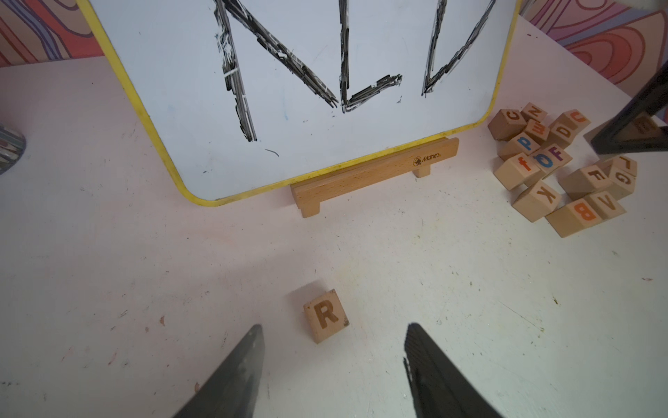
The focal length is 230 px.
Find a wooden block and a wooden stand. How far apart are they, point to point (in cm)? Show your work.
Wooden block: pixel (325, 314), depth ≈ 19.0 cm
Wooden stand: pixel (416, 159), depth ≈ 24.3 cm
Gap across the image ≈ 15.8 cm
Depth gap = 24.3 - 19.0 = 5.3 cm
Straight-line distance = √(gap across the image² + depth gap²) = √(15.8² + 5.3²) = 16.7 cm
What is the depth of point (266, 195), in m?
0.270
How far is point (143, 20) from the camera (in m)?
0.134
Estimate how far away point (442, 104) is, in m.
0.249
